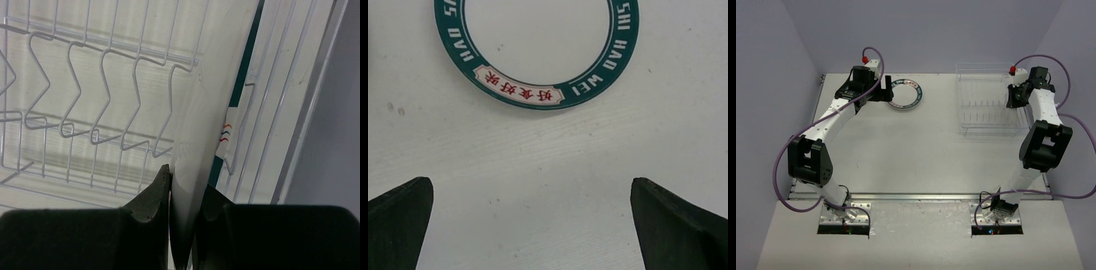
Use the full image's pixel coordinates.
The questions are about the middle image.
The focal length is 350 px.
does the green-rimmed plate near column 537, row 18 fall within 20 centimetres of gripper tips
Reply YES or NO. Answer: NO
